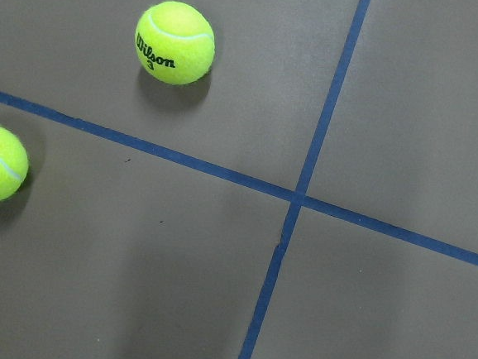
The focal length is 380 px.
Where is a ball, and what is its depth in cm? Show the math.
Pixel: (175, 38)
Opposite edges: (175, 2), (175, 83)
Apparent size = 83 - 2 = 81 px
Real size ~ 6.5 cm
Distance from the camera = focal length * real size / apparent size = 380 * 6.5 / 81 = 30.5 cm
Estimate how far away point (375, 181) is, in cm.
35.2
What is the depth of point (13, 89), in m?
0.363
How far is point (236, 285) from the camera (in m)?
0.336
